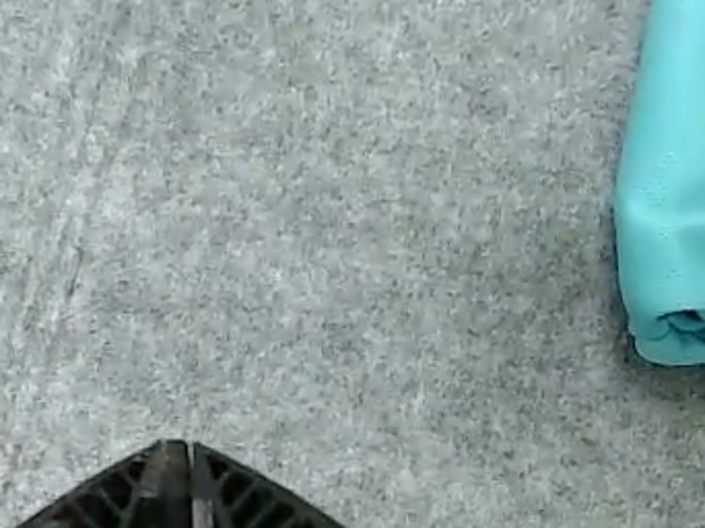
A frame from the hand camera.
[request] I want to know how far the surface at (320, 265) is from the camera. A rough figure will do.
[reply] 24 cm
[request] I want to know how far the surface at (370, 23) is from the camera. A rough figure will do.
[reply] 24 cm
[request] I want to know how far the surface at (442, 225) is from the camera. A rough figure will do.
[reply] 24 cm
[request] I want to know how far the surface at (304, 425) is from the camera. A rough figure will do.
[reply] 24 cm
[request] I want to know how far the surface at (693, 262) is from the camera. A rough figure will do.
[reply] 23 cm
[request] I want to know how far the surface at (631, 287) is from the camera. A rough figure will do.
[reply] 24 cm
